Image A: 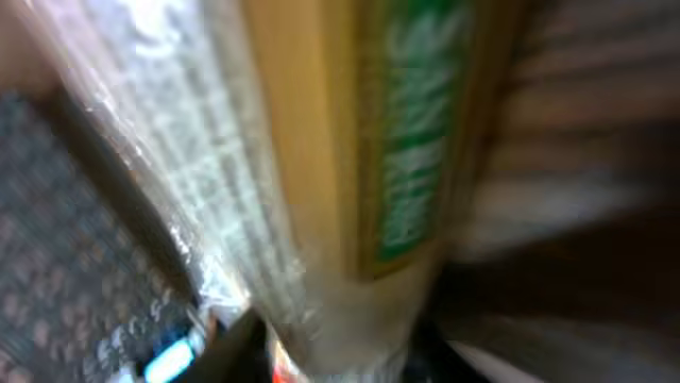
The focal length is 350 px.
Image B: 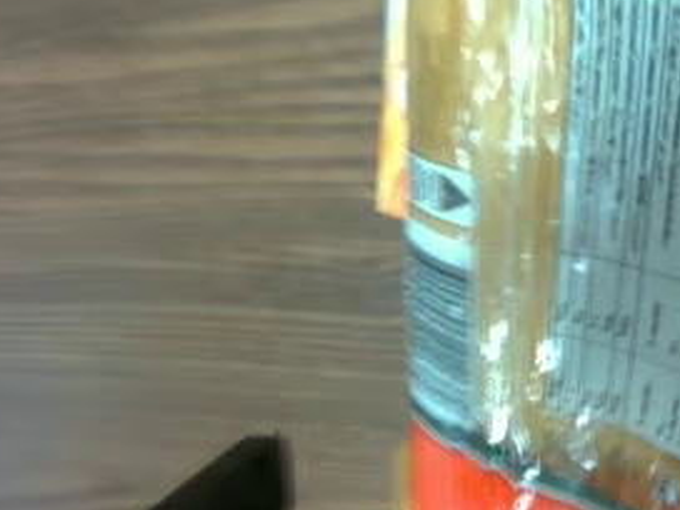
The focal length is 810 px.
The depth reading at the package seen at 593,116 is 12.7 centimeters.
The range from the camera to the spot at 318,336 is 26.2 centimeters.
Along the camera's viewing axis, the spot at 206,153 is 24.7 centimeters out.
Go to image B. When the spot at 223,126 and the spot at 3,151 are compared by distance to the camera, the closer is the spot at 223,126.
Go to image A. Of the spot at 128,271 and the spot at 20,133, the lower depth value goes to the spot at 20,133.
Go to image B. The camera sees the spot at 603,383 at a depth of 14.6 centimeters.
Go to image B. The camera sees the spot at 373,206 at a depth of 22.9 centimeters.
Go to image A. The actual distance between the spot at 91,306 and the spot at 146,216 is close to 12.4 centimeters.
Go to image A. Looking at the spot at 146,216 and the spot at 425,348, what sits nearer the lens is the spot at 425,348.
